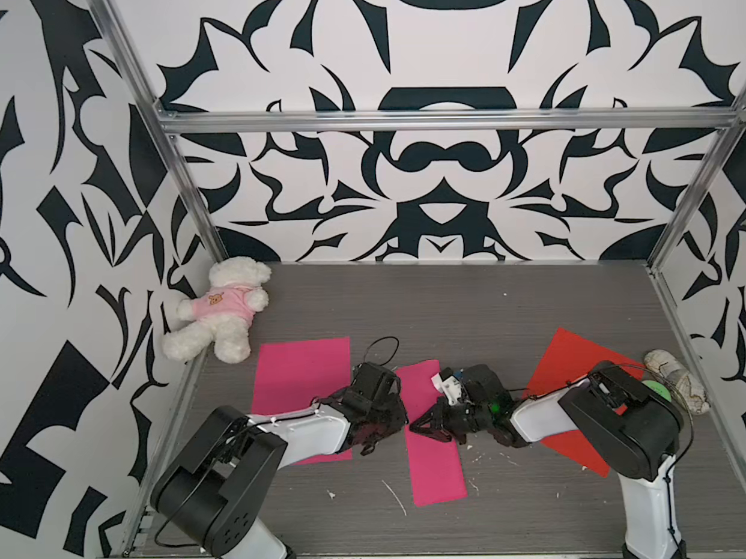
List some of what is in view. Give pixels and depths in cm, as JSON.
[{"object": "white teddy bear pink shirt", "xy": [222, 318], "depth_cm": 101.5}]
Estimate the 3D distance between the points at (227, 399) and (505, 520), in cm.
61.9
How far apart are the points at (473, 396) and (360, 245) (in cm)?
59.3
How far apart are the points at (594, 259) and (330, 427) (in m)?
0.935
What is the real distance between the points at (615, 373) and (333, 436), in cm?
38.9
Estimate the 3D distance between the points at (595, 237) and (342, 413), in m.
0.876
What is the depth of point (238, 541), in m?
0.477
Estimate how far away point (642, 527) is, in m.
0.614
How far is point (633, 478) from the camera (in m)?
0.541
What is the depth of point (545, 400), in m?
0.670
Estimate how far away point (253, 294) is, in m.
1.040
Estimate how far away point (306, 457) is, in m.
0.596
